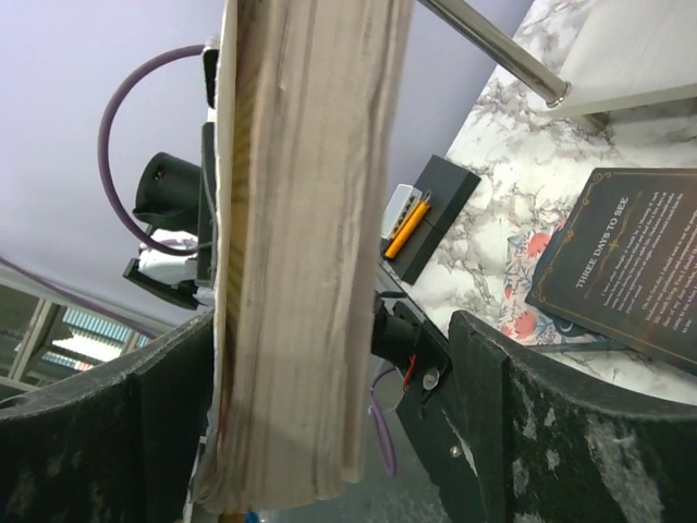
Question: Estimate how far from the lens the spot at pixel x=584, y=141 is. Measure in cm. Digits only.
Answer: 48.9

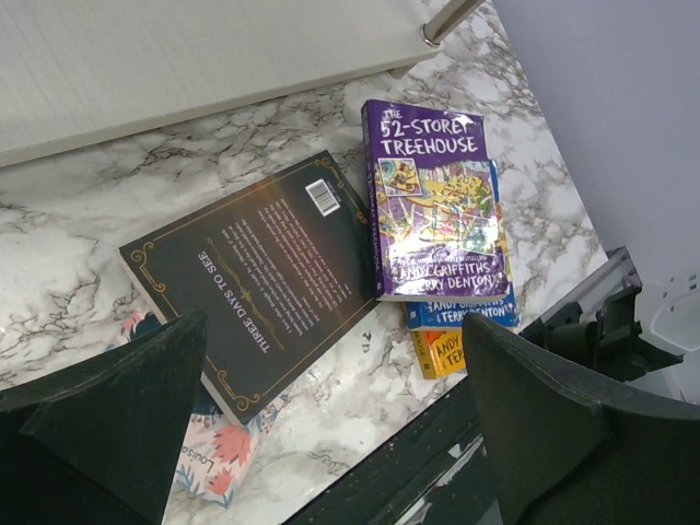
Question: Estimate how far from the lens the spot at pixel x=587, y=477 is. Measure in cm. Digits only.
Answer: 7.1

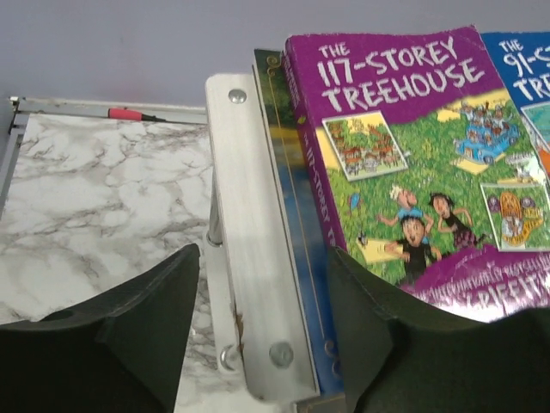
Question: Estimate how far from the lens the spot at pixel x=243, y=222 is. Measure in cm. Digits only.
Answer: 18.5

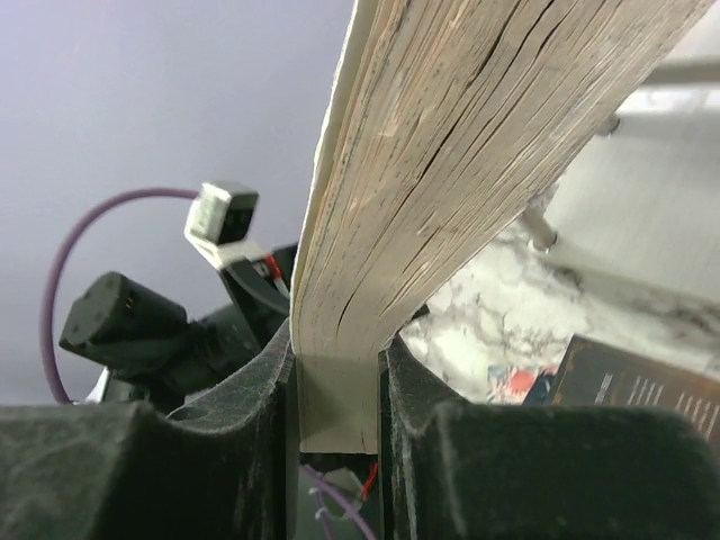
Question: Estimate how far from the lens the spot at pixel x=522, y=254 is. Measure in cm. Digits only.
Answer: 59.8

